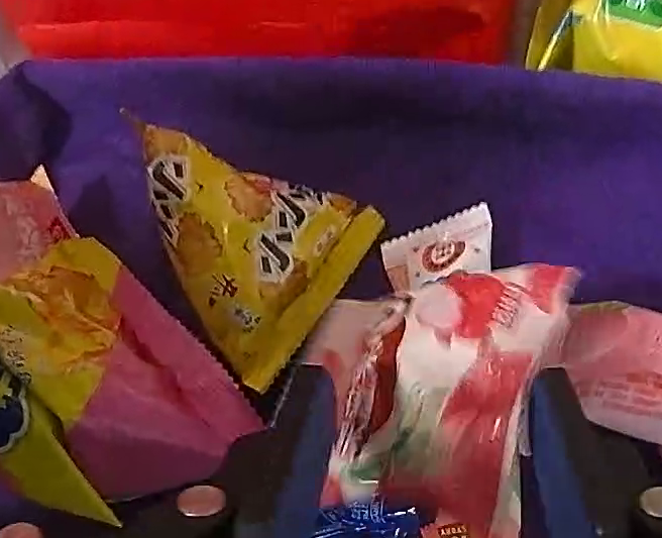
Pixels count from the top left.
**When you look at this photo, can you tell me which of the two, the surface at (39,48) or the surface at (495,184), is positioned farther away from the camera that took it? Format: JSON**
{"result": "surface at (39,48)"}

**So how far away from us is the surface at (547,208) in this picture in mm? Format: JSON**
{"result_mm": 199}

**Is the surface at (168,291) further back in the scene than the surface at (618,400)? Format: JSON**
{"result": true}

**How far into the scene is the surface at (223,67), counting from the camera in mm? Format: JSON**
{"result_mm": 227}

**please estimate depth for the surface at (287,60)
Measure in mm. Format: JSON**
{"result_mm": 219}

